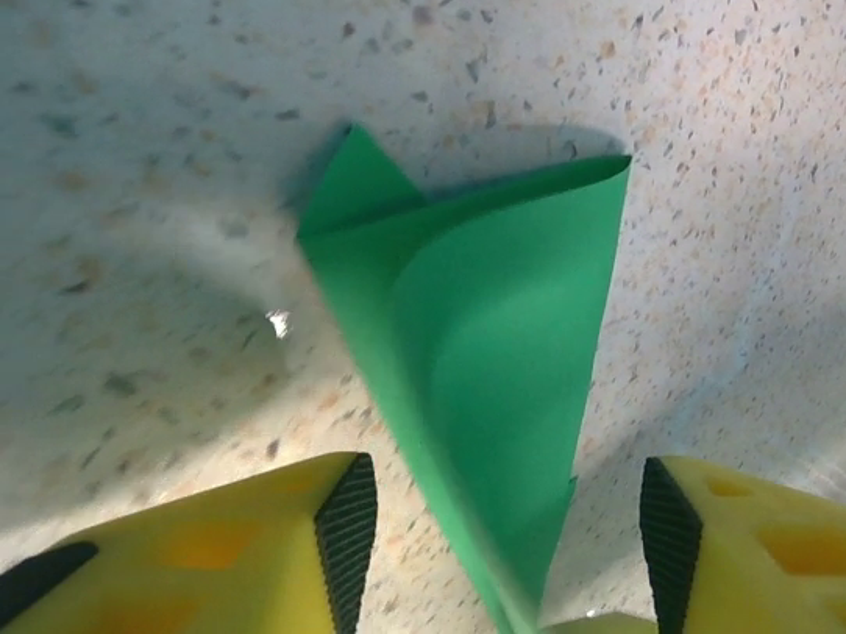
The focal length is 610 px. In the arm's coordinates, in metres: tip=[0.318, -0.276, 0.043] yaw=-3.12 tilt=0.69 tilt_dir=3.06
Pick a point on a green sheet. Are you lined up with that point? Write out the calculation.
Green sheet: pixel (465, 299)
Spot straight below the gripper: (412, 385)
Gap right in the picture: about 0.012 m
Gap up in the picture: about 0.015 m
Picture right, in the arm's axes = (cos(yaw), sin(yaw)) = (cos(-3.12), sin(-3.12)) = (-1.000, -0.022)
Picture up, in the arm's axes = (-sin(yaw), cos(yaw)) = (0.022, -1.000)
Move = gap right * picture right + gap up * picture up = 0.012 * (-1.000, -0.022) + 0.015 * (0.022, -1.000) = (-0.012, -0.015) m
Goal = tip + move = (0.318, -0.276) + (-0.012, -0.015) = (0.306, -0.291) m
Length of the move = sqrt((-0.012)^2 + (-0.015)^2) = 0.019 m
Lined up (within 0.02 m)? 0.019 < 0.02, so yes
